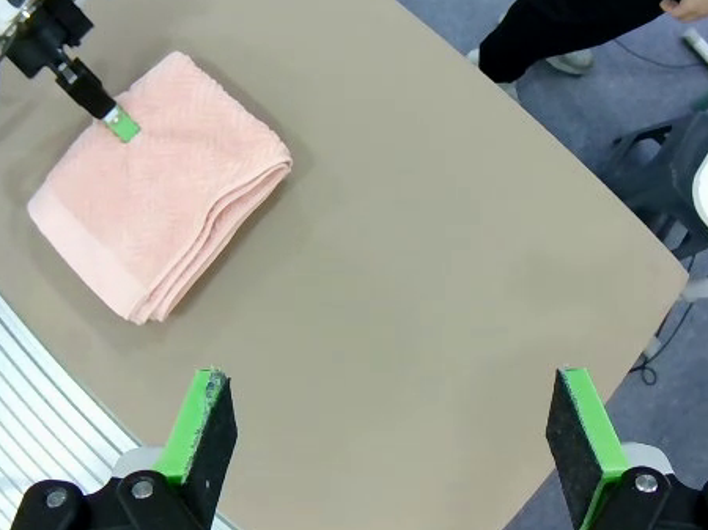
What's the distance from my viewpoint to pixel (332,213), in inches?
25.4 inches

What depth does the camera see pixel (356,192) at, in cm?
64.9 centimetres

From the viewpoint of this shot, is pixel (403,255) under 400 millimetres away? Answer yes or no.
no

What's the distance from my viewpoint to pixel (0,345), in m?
0.740 metres

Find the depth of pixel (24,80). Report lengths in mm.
632 millimetres

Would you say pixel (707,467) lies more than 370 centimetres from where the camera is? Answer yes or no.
no

